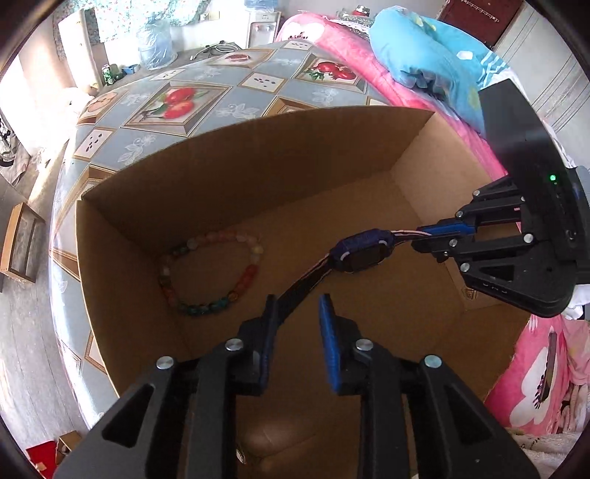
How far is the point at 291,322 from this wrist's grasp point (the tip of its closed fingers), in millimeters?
59

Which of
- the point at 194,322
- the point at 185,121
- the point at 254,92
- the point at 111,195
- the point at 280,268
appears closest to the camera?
the point at 111,195

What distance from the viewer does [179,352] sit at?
13.7 centimetres

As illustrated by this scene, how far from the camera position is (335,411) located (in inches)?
6.41

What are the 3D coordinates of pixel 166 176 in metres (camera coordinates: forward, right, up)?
(0.113, -0.076, 0.042)

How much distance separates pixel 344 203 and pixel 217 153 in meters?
0.15

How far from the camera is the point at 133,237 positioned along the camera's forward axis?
5.33 inches

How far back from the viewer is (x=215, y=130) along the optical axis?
0.350 feet

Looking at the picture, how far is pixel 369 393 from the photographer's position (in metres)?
0.06

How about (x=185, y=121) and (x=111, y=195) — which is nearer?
(x=111, y=195)

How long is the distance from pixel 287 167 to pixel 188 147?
0.08 m

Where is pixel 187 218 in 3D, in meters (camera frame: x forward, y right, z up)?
(0.158, -0.083, 0.023)

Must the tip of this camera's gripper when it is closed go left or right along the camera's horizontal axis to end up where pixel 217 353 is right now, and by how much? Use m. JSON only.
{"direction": "left", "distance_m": 0.028}

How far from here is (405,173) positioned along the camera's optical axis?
243mm

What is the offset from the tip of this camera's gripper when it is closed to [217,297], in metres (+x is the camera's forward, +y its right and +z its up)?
(0.048, -0.065, -0.006)

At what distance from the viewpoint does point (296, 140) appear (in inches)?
5.79

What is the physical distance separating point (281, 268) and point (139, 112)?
322 millimetres

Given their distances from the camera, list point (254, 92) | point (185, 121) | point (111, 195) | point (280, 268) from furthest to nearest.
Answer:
point (254, 92) > point (185, 121) > point (280, 268) > point (111, 195)

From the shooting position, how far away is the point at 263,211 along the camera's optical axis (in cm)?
21.1

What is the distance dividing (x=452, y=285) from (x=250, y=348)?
10.16 inches

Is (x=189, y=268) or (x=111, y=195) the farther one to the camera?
(x=189, y=268)

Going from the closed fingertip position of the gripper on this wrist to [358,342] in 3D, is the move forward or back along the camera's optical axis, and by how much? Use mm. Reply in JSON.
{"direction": "back", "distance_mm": 51}

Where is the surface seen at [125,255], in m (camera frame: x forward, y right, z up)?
(0.119, -0.113, -0.004)

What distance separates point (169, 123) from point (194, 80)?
0.12 metres

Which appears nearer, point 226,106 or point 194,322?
point 194,322

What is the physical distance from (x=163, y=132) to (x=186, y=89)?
11.2 centimetres

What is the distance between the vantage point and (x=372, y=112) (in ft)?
0.48
